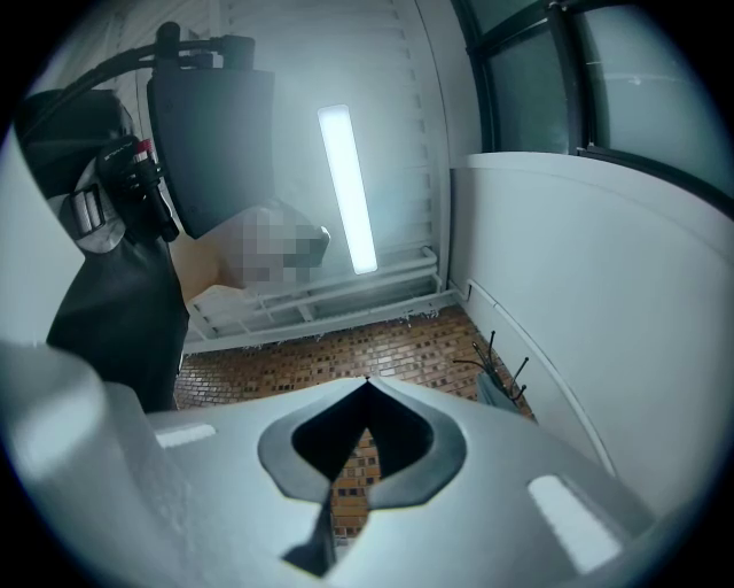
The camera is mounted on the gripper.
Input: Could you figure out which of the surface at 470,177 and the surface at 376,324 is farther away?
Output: the surface at 376,324
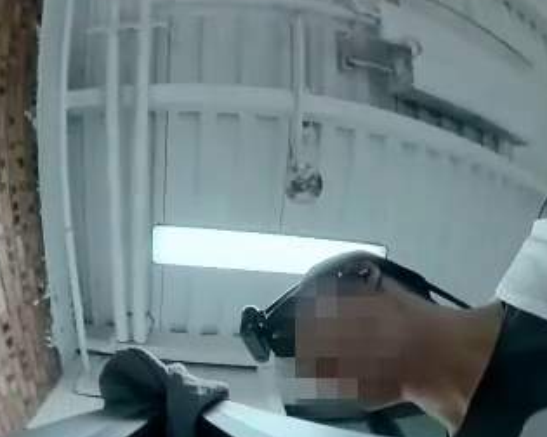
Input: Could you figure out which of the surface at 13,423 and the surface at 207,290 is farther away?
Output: the surface at 207,290
